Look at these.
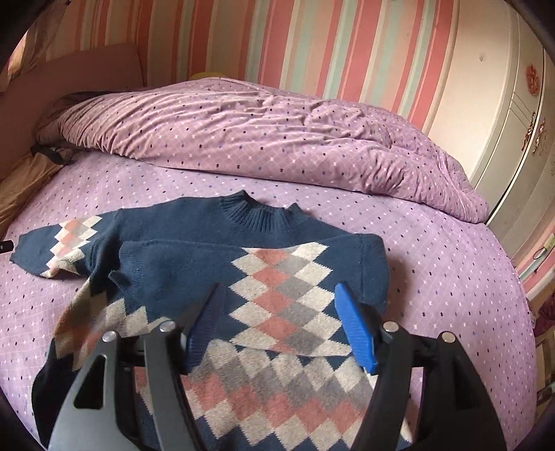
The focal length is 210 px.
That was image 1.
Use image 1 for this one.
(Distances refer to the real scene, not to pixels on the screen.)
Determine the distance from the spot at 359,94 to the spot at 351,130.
80.4 cm.
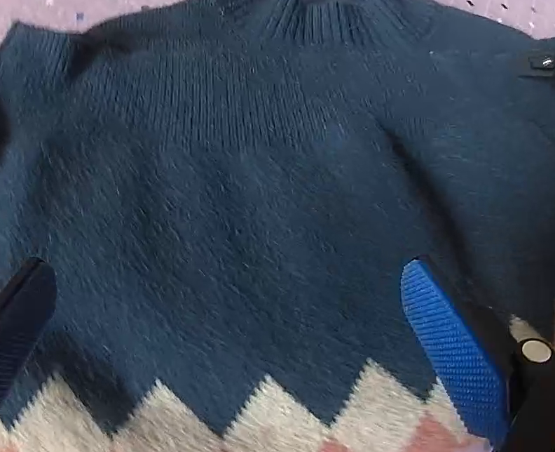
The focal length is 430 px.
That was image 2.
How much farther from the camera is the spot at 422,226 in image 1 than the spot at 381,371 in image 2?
31.4 cm.
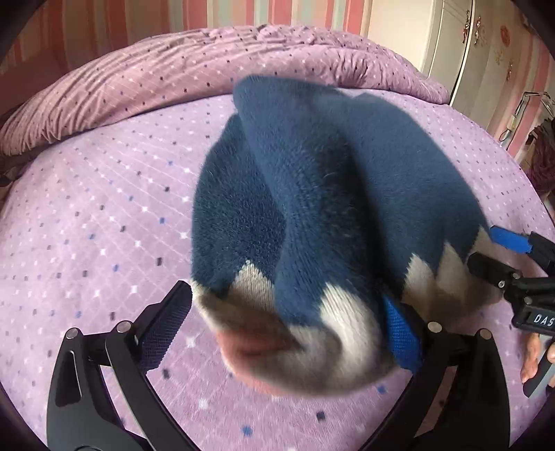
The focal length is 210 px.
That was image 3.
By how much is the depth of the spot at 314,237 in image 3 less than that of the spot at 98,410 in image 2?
6.8 cm.
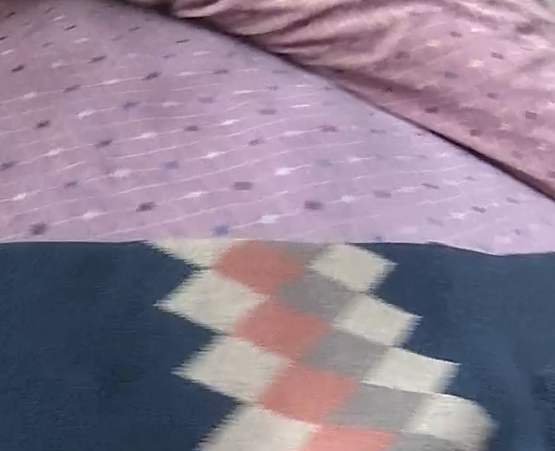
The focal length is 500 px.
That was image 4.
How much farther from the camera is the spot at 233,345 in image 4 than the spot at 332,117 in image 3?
8.1 cm.
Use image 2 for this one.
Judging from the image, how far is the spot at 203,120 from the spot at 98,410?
15.1 cm.
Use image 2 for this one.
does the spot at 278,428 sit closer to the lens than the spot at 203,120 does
Yes.
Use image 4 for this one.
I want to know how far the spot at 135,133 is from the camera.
36.2 cm.
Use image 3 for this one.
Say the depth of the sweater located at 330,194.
10.0 cm.
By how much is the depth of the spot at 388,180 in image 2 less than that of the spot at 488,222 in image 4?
22.0 cm.
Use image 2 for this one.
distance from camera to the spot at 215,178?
20.8 cm.
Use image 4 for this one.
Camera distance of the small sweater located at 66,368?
21.4 cm.
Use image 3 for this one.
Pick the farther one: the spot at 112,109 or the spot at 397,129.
The spot at 112,109.
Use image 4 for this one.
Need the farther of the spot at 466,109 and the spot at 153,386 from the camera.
The spot at 466,109.
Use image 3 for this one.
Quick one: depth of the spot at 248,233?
12.2 cm.
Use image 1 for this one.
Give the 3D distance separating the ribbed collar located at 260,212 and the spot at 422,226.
45.0 cm.
